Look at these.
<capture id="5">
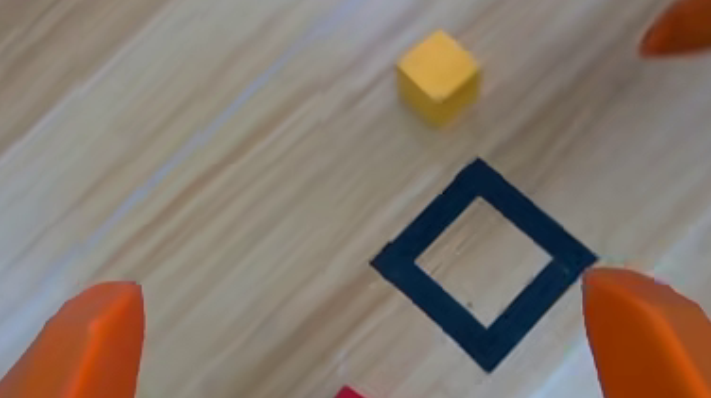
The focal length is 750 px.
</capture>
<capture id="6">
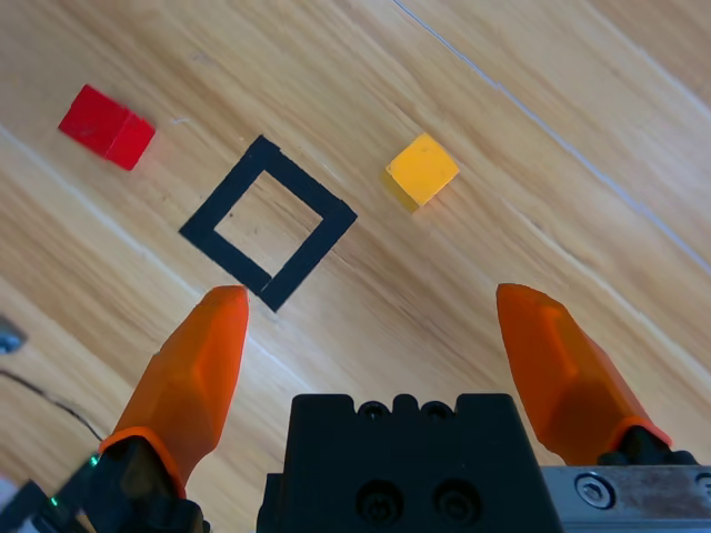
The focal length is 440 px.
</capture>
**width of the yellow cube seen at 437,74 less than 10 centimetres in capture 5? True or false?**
True.

